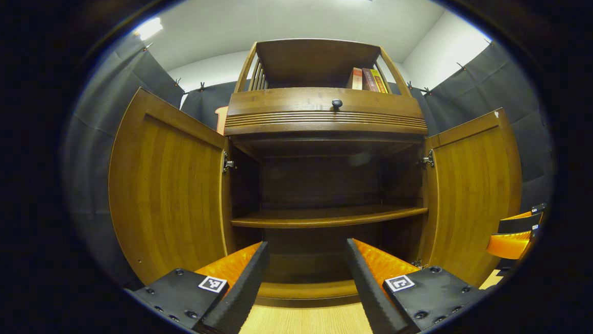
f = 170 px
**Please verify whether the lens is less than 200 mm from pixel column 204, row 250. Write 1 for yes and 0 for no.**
0

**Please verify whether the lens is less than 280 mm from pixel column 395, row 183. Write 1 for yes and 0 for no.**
0

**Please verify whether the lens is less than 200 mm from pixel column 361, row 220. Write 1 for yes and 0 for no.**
0

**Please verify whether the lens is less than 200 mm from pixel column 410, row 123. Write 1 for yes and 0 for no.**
0

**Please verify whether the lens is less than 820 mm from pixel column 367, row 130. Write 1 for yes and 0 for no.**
1

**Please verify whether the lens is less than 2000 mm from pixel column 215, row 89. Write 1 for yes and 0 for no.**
1

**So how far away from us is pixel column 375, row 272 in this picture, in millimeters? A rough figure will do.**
74

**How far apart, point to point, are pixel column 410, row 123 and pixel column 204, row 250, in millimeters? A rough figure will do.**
622

